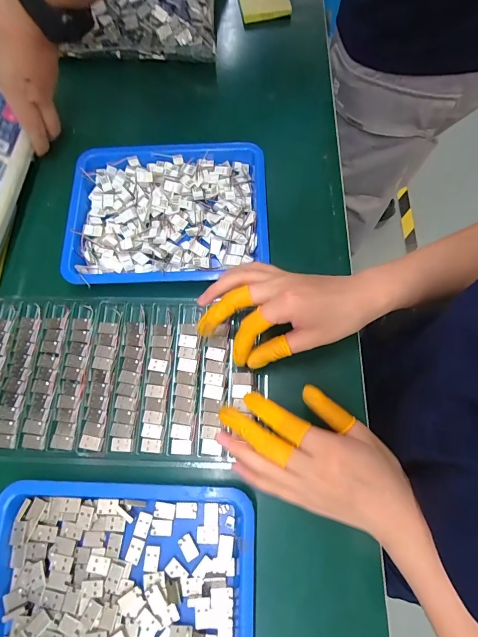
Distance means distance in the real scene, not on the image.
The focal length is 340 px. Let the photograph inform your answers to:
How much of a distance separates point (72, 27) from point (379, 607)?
1.900 feet

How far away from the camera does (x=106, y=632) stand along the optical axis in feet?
0.876

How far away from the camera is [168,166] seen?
39.8cm

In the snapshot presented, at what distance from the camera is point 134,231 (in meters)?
0.375

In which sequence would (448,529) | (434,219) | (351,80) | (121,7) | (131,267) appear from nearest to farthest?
(448,529)
(131,267)
(121,7)
(351,80)
(434,219)

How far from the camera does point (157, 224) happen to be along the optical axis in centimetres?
38.0

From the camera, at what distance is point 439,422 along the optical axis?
0.769 feet

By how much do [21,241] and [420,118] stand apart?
1.877ft

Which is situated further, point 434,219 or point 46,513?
point 434,219

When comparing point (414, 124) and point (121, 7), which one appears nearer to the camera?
point (121, 7)

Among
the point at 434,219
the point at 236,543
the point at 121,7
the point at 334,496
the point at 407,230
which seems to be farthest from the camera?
the point at 434,219

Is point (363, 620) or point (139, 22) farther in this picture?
point (139, 22)

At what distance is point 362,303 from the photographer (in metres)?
0.285

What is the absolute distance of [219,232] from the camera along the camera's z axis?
37.6 centimetres

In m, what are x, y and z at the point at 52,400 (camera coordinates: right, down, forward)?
(-0.182, 0.080, 0.329)

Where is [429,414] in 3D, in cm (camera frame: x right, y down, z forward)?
(13.8, 7.0, 24.5)

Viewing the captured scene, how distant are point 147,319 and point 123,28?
384mm

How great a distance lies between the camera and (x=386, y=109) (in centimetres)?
49.1

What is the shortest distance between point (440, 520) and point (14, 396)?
0.373m

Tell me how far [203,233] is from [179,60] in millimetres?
269

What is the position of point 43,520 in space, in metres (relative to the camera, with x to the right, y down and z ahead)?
(-0.169, 0.175, 0.292)

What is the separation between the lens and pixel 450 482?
21.8 cm

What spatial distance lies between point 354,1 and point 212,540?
24.83 inches
